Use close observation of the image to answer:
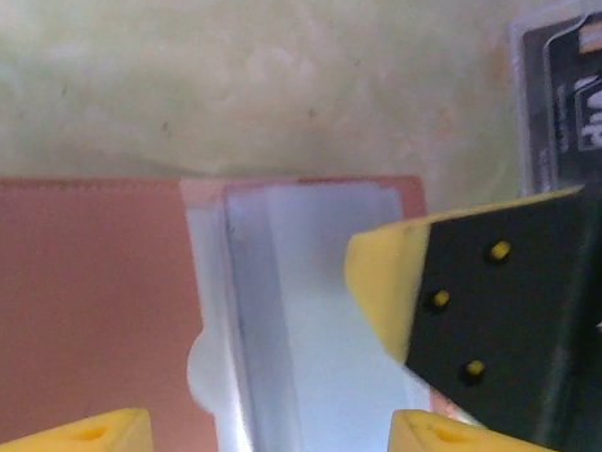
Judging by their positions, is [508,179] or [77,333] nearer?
[77,333]

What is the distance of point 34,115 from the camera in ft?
0.417

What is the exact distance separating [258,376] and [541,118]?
18.1 cm

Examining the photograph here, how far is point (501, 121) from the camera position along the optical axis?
0.234 meters

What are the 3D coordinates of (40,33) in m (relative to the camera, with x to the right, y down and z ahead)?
(-0.068, -0.051, 0.130)

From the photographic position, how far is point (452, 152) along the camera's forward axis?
0.701 ft

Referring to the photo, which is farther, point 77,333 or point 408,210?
point 408,210

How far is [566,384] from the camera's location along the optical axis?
11.0 cm

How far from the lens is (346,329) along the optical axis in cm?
14.0

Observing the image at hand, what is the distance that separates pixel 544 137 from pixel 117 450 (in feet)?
0.733

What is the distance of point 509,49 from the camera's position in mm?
241

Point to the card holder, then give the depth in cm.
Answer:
[70, 321], 10.3 cm

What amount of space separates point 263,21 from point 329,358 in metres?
0.110

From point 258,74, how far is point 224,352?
9.0 cm

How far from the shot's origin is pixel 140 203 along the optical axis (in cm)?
12.1

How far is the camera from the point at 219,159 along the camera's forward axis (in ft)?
0.510

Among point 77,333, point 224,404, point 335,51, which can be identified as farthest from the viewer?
point 335,51

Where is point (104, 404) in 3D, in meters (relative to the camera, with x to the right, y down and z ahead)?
(-0.043, 0.039, 0.106)

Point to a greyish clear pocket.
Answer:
[303, 321]
